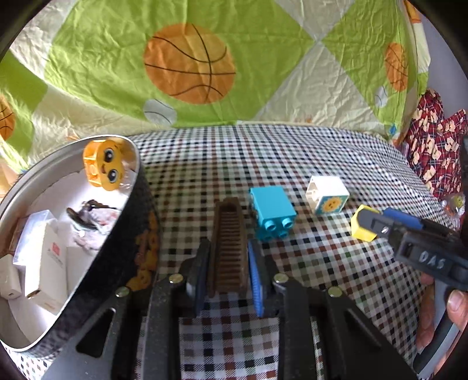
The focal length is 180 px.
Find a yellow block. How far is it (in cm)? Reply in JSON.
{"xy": [361, 227], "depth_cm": 13.3}
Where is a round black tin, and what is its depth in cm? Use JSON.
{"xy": [131, 233], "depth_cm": 9.7}
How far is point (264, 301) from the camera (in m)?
0.069
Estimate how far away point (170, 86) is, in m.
0.252
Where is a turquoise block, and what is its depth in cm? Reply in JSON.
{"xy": [272, 214], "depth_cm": 14.2}
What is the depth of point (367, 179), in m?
0.240
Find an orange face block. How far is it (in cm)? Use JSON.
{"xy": [104, 165], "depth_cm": 16.4}
